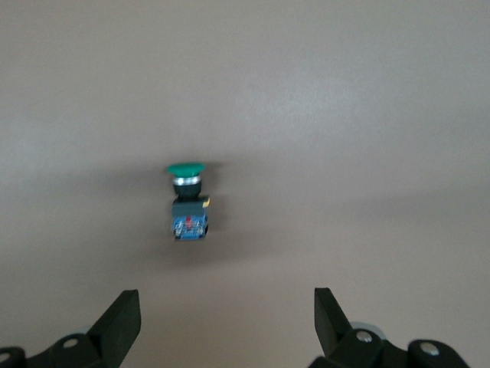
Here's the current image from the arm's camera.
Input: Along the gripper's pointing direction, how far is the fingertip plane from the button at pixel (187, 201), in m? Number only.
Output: 0.148
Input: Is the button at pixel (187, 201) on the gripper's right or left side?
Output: left
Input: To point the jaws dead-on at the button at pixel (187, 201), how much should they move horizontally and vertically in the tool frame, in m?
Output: left by 0.049, then up by 0.026
